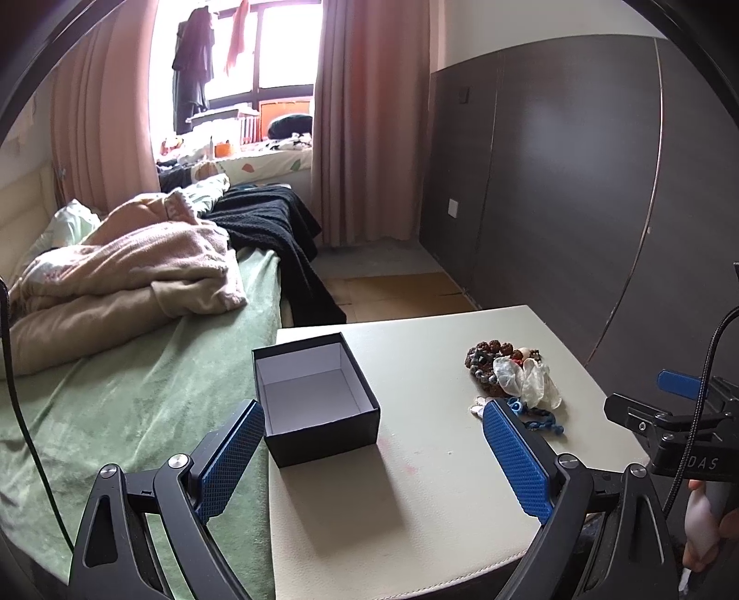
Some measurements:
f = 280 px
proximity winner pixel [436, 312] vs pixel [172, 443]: Pixel [172, 443]
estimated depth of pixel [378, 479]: 23 centimetres
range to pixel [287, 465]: 24 centimetres
